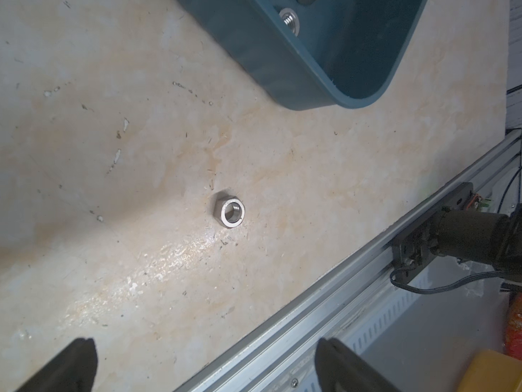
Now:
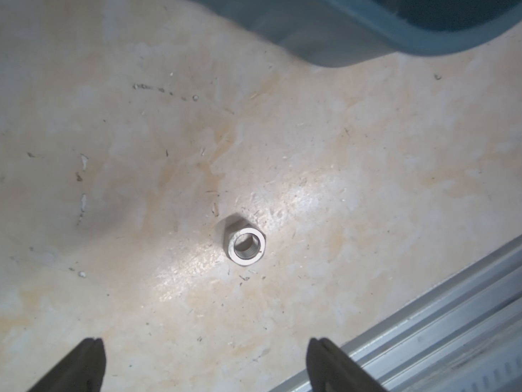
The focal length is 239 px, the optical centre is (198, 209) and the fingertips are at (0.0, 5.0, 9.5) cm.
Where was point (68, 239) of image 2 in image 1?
[96, 185]
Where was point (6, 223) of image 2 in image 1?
[43, 157]
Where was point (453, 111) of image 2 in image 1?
[342, 154]
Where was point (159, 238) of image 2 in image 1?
[169, 198]
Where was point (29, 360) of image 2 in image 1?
[23, 302]
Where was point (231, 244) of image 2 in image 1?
[223, 209]
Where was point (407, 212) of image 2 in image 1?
[320, 212]
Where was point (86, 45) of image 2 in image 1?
[146, 45]
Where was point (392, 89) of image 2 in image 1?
[315, 133]
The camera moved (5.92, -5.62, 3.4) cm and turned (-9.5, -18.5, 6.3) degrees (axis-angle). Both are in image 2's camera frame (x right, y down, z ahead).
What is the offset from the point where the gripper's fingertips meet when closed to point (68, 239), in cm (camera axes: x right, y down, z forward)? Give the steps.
In image 1: (96, 185)
Lens distortion: small
Corrected for the turn = (96, 185) rotated by (9.5, 18.5, -6.3) degrees = (173, 154)
Parallax in x = 173 - 68 = 105 px
Pixels from centre = 173 - 198 = -25 px
Depth = (focal length * move right - pixels from centre * move ahead) / parallax = (239 * 5.92 - (-25) * 3.4) / 105 = (1414.88 - (-85)) / 105 = 1499.88 / 105 = 14.3 cm
Right of the camera = (x - centre x) * depth / focal length = (68 - 198) * 14.3 / 239 = -7.8 cm
Down from the camera = (y - centre y) * depth / focal length = (239 - 209) * 14.3 / 239 = 1.8 cm
Offset = (right, down, depth) - fingertips = (-7.8, 1.8, 14.3) - (0.0, 5.0, 9.5) = (-7.8, -3.2, 4.8) cm
Would the fingertips close on that exact spot? no
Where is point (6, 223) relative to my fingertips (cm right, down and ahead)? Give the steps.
In image 1: (43, 157)
Lens distortion: small
Corrected for the turn = (43, 157) rotated by (9.5, 18.5, -6.3) degrees = (126, 136)
Parallax in x = 126 - 6 = 120 px
Pixels from centre = 126 - 198 = -72 px
Depth = (focal length * move right - pixels from centre * move ahead) / parallax = (239 * 5.92 - (-72) * 3.4) / 120 = (1414.88 - (-244.8)) / 120 = 1659.68 / 120 = 13.8 cm
Right of the camera = (x - centre x) * depth / focal length = (6 - 198) * 13.8 / 239 = -11.1 cm
Down from the camera = (y - centre y) * depth / focal length = (223 - 209) * 13.8 / 239 = 0.8 cm
Offset = (right, down, depth) - fingertips = (-11.1, 0.8, 13.8) - (0.0, 5.0, 9.5) = (-11.1, -4.2, 4.3) cm
Would the fingertips close on that exact spot? no
